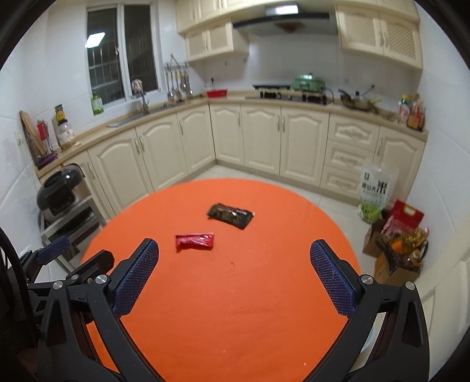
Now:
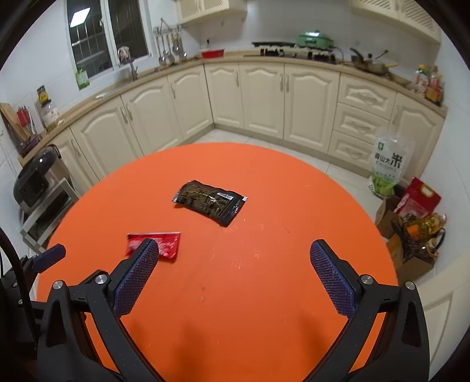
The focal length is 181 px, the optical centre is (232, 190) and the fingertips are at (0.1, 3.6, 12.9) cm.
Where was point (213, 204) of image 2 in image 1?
[235, 216]
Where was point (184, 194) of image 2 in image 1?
[215, 210]
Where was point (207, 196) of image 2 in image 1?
[230, 212]
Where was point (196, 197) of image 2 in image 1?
[223, 212]
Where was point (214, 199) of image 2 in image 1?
[235, 213]
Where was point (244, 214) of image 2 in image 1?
[254, 223]
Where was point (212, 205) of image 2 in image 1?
[234, 217]
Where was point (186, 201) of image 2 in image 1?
[216, 215]
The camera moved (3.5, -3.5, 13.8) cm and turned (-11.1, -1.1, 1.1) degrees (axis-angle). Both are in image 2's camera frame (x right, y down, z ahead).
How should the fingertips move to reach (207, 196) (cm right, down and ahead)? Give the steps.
Match in image 1: (230, 212)
Lens distortion: small
Without the rotation = (230, 212) rotated by (11.1, 1.1, -1.1) degrees = (234, 177)
Disparity in x = 234 − 207 = 27 px
Pixels from centre = 234 − 232 = 2 px
Depth = (focal length × move right − pixels from centre × move ahead) ÷ disparity = (181 × 3.5 − 2 × 13.8) ÷ 27 = (633.5 − 27.6) ÷ 27 = 605.9 ÷ 27 = 22.4 cm
Right of the camera = (x − centre x) × depth ÷ focal length = (207 − 232) × 22.4 ÷ 181 = -3.1 cm
Down from the camera = (y − centre y) × depth ÷ focal length = (196 − 190) × 22.4 ÷ 181 = 0.7 cm
From the fingertips = (right, down, depth) − fingertips = (-3.1, 0.7, 22.4) − (0.1, 3.6, 12.9) = (-3.2, -2.9, 9.5) cm
Would the fingertips close on that exact spot? no
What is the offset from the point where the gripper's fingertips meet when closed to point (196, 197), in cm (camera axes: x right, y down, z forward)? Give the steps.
Match in image 1: (223, 212)
Lens distortion: small
Without the rotation = (223, 212) rotated by (11.1, 1.1, -1.1) degrees = (227, 177)
Disparity in x = 227 − 196 = 31 px
Pixels from centre = 227 − 232 = -5 px
Depth = (focal length × move right − pixels from centre × move ahead) ÷ disparity = (181 × 3.5 − (-5) × 13.8) ÷ 31 = (633.5 − (-69)) ÷ 31 = 702.5 ÷ 31 = 22.7 cm
Right of the camera ≈ -4.7 cm
Down from the camera ≈ 1.0 cm
From the fingertips = (right, down, depth) − fingertips = (-4.7, 1.0, 22.7) − (0.1, 3.6, 12.9) = (-4.8, -2.6, 9.8) cm
Would the fingertips close on that exact spot? no
